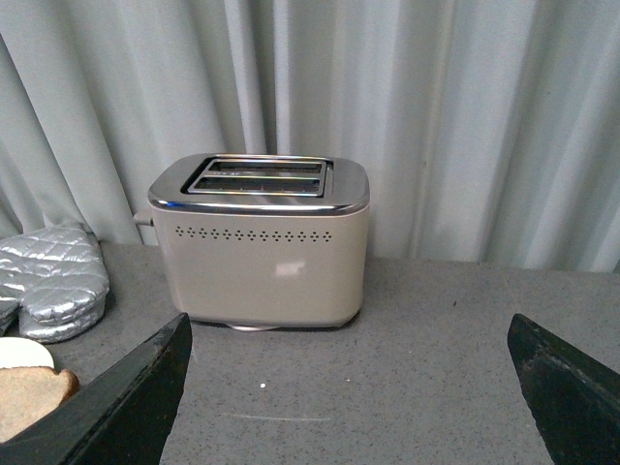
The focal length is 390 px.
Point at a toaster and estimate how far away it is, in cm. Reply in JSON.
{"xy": [262, 242], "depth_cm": 41.4}
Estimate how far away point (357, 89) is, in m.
0.55
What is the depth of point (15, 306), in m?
0.50
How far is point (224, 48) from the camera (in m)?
0.53
